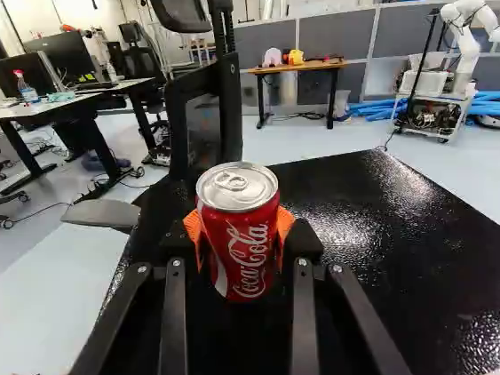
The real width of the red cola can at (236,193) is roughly 5.0 cm.
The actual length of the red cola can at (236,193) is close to 11.5 cm.
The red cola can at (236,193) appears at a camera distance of 13.9 cm.
